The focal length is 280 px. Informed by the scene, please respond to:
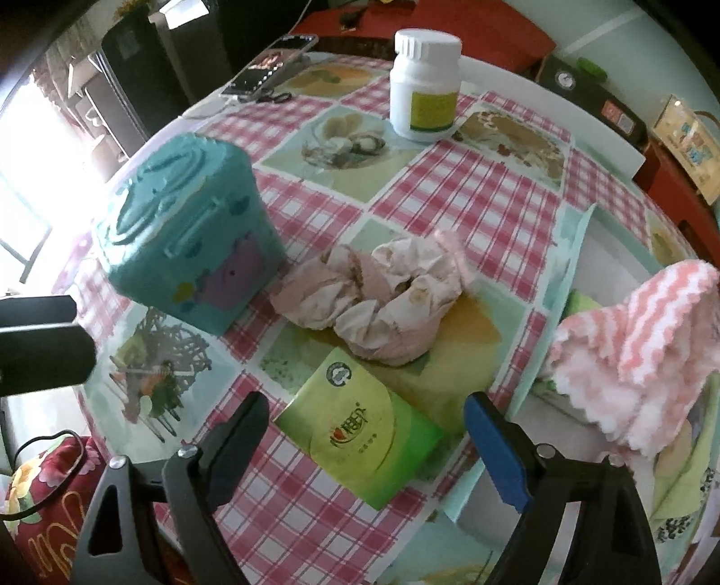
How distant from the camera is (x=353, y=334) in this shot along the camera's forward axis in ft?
0.411

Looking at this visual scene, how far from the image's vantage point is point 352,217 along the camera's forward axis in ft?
0.568

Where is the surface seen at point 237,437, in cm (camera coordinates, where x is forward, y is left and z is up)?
(8.0, 4.3, -4.1)

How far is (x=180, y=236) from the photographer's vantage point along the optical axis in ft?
0.259

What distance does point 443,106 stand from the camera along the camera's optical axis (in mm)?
165

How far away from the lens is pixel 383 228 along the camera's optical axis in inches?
6.62

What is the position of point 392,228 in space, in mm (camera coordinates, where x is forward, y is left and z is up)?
(168, -17, 56)

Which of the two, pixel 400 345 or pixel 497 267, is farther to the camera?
pixel 497 267

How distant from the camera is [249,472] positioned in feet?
0.393

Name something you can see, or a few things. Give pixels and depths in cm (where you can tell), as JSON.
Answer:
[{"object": "table", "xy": [486, 202], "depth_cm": 17.7}, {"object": "pink-and-white zigzag towel", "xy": [639, 355]}, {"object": "pale tray", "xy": [611, 258]}, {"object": "teal box", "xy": [189, 233], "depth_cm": 8.1}, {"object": "white bottle", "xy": [425, 86], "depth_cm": 14.8}, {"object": "crumpled pinkish cloth", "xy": [383, 293], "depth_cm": 13.1}]

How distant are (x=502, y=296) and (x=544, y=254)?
0.054 m

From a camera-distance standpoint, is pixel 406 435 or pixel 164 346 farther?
pixel 164 346

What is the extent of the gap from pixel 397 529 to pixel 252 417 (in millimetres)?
92

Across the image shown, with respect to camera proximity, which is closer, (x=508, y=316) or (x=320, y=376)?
(x=320, y=376)

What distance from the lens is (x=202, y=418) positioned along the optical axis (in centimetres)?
13.0

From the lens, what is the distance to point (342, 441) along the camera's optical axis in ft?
0.349

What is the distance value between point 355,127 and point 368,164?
0.064 metres

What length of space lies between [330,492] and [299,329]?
0.089 m
